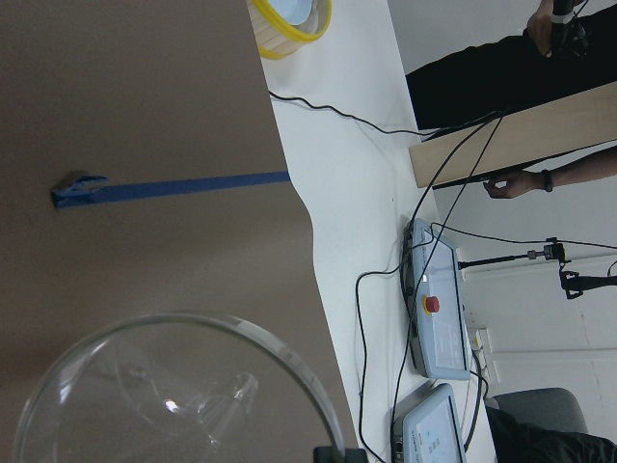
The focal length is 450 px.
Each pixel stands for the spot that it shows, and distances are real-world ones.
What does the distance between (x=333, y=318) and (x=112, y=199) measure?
1.307ft

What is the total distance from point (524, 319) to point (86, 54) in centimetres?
227.9

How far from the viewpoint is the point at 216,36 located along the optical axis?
0.372 m

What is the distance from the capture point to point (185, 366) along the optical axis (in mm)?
240

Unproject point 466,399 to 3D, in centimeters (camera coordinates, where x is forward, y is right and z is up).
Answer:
(92.4, 32.5, -34.4)

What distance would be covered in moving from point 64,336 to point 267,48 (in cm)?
44.2

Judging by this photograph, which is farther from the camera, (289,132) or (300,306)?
(289,132)

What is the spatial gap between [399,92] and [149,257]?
2.659 feet

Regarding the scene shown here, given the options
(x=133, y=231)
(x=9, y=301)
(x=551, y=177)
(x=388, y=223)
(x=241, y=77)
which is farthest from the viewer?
(x=551, y=177)

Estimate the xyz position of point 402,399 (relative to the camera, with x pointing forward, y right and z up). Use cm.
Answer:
(72.1, 15.1, -26.8)

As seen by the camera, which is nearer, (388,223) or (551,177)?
(388,223)

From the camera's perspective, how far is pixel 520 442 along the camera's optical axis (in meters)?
1.180

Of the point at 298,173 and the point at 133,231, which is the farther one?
the point at 298,173

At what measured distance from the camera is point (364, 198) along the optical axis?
0.749 metres

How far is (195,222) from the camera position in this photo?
0.317m

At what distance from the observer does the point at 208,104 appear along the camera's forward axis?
35.0cm

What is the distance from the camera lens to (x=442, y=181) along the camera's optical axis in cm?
92.2

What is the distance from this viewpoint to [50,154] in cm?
24.6

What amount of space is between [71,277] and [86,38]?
5.89 inches

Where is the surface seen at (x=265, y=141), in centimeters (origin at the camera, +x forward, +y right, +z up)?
(39.8, -3.8, 8.2)

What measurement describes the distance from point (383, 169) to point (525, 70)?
61.9 centimetres

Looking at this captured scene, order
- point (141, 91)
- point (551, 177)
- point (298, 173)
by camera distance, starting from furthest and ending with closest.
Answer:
point (551, 177)
point (298, 173)
point (141, 91)

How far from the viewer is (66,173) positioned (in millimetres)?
251
